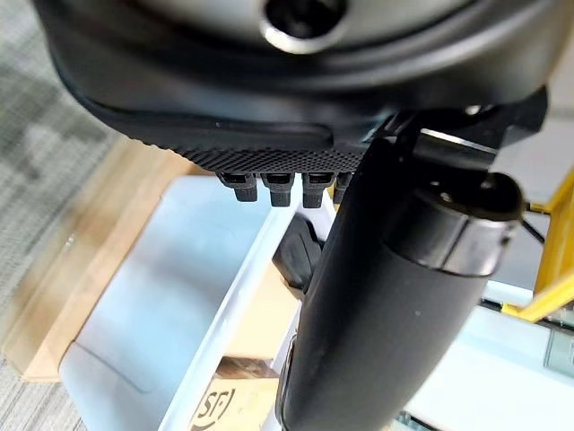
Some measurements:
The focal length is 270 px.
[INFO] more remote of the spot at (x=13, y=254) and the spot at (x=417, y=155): The spot at (x=13, y=254)
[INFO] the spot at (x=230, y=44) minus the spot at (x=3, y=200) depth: -42 cm
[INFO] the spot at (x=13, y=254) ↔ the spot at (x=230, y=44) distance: 70 cm
